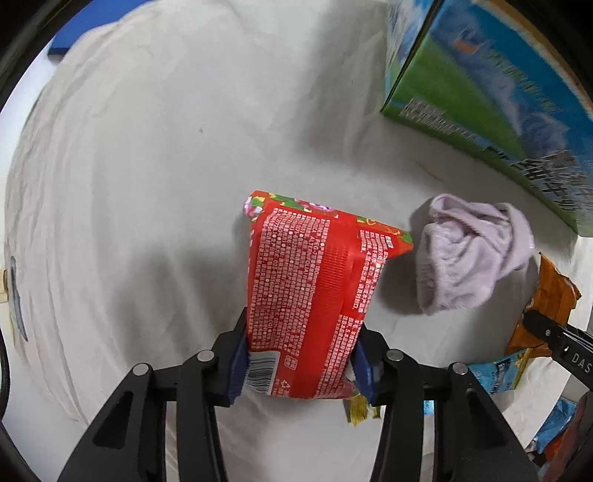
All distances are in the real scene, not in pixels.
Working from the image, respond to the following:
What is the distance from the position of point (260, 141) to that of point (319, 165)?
40mm

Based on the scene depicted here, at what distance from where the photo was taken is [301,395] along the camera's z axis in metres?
0.091

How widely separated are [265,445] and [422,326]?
152 millimetres

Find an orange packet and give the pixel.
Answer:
[552,296]

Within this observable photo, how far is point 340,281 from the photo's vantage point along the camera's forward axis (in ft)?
0.255

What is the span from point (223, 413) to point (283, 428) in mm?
47

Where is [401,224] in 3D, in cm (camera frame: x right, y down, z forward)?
(5.9, -1.7, 11.9)

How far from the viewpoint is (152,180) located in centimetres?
13.1

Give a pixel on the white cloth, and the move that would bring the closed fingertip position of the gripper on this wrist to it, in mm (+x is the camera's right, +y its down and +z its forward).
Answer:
[148, 167], offset (-109, -99, 0)

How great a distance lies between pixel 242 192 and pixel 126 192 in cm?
10.0

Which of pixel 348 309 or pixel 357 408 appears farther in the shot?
pixel 357 408

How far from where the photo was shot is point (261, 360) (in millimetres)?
88

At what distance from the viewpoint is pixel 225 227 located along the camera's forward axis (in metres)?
0.128

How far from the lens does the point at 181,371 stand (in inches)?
2.40

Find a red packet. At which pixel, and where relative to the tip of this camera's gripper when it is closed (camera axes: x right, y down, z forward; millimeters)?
(307,289), offset (4, -23, -51)

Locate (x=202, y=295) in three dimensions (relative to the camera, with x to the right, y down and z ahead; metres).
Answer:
(-0.060, 0.025, 0.132)

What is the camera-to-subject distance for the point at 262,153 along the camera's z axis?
0.124 m

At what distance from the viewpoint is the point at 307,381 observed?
0.292ft

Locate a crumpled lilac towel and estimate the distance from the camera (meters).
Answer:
[470,252], 0.089 meters
